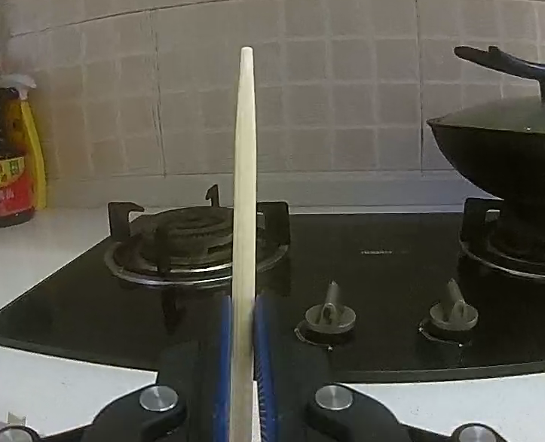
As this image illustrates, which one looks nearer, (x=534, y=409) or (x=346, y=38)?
(x=534, y=409)

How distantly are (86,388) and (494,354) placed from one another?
0.296 m

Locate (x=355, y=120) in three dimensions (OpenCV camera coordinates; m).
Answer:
(0.139, -0.165, 0.751)

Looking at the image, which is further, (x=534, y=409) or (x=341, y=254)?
(x=341, y=254)

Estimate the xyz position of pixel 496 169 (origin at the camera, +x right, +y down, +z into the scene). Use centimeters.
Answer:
(22.6, -5.0, 42.6)

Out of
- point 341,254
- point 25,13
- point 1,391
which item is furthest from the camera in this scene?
point 25,13

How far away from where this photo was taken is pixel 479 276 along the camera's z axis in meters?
0.440

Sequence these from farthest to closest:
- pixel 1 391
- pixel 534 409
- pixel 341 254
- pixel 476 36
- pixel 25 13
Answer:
pixel 25 13 → pixel 476 36 → pixel 341 254 → pixel 1 391 → pixel 534 409

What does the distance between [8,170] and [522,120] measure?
0.755 m

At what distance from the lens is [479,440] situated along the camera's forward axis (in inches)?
2.67

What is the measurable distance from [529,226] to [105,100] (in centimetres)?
72.1

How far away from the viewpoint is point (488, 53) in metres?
0.413

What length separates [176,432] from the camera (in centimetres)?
7.8

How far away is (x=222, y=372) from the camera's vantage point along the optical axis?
93 millimetres

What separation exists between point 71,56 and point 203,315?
633mm

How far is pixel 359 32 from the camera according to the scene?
71.0 cm

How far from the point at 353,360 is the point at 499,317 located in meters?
0.143

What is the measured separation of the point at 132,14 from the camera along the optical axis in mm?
746

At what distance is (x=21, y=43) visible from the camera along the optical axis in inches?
30.84

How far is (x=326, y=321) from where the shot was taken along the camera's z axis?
1.144ft

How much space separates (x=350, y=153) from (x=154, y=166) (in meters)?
0.347

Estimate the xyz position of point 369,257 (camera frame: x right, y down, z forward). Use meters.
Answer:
(0.109, 0.042, 0.513)

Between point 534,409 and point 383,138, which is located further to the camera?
point 383,138
